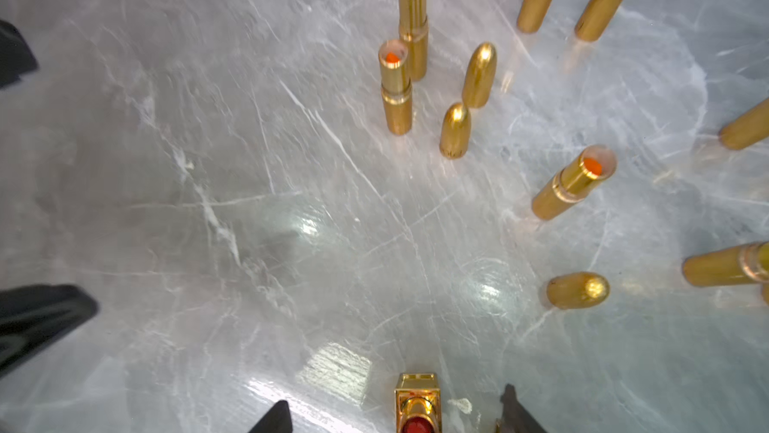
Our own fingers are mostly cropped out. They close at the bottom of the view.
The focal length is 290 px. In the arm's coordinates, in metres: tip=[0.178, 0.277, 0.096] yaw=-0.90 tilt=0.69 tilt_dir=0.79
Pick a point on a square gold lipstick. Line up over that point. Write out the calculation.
Square gold lipstick: at (418, 419)
Spot straight below the gripper: (412, 371)
Gap right in the picture: about 0.005 m
Gap up in the picture: about -0.008 m
Picture right, in the arm's axes = (cos(yaw), sin(yaw)) = (cos(-0.90), sin(-0.90)) = (0.622, -0.783)
Picture up, in the arm's axes = (-sin(yaw), cos(yaw)) = (0.783, 0.622)
Move = gap right * picture right + gap up * picture up = 0.005 * (0.622, -0.783) + (-0.008) * (0.783, 0.622) = (-0.003, -0.009) m
Target = tip + move = (0.178, 0.277) + (-0.003, -0.009) = (0.175, 0.268) m
Distance to move = sqrt((-0.003)^2 + (-0.009)^2) = 0.009 m
Lined up already (within 0.02 m)? 0.009 < 0.02, so yes
